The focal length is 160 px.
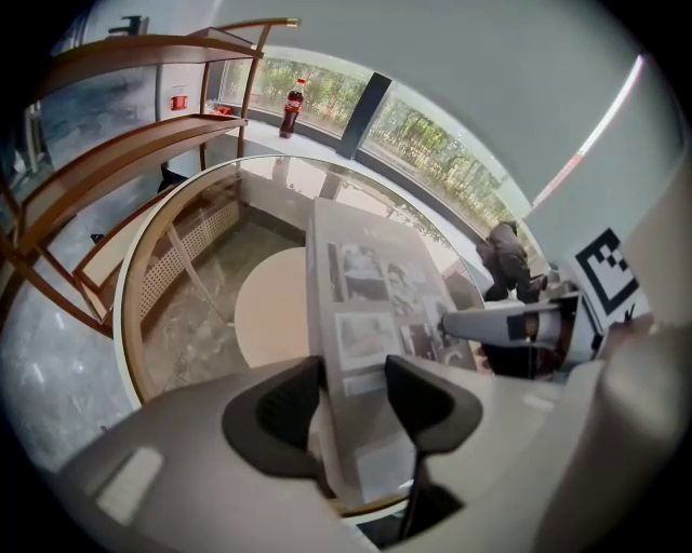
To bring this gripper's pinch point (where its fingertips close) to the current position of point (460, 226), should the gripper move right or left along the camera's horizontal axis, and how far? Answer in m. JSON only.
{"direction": "right", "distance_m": 0.574}

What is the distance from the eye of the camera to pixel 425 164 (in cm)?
67.9

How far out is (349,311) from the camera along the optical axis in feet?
0.365

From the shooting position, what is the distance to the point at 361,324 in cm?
11.0

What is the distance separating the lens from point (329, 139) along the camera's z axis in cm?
61.0

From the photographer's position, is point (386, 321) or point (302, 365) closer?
point (302, 365)

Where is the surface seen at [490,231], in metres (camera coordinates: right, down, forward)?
(0.855, -0.274, 0.812)

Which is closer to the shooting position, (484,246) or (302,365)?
(302,365)

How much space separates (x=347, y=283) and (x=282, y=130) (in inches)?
29.17

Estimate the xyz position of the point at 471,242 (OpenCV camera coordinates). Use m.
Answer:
(0.670, -0.187, 0.783)

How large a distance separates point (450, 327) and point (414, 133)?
33.71 inches

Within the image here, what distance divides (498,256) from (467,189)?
1.278ft

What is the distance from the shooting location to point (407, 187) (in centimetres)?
69.8

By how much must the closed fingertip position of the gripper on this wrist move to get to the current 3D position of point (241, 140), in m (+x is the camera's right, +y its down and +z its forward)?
(-0.387, -0.517, 0.287)

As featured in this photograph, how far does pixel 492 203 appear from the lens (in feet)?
2.306

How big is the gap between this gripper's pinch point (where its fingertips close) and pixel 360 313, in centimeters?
2.7

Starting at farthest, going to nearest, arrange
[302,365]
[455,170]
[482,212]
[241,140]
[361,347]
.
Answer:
[482,212] → [455,170] → [241,140] → [361,347] → [302,365]

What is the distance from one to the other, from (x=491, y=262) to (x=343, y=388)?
87.9cm

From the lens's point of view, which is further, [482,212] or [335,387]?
[482,212]

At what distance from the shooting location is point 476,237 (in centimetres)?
77.7

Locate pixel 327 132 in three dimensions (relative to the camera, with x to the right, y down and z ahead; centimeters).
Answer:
(-11.7, -67.2, 60.9)

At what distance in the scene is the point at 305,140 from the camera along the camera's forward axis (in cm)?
57.0

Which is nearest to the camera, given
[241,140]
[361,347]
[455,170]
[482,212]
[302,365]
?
[302,365]

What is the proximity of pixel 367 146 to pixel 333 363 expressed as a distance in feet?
2.938

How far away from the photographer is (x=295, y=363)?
7.7cm

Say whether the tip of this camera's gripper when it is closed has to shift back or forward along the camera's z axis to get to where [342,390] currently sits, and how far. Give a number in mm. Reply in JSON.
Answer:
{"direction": "back", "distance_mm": 23}

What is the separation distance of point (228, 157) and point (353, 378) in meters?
0.790
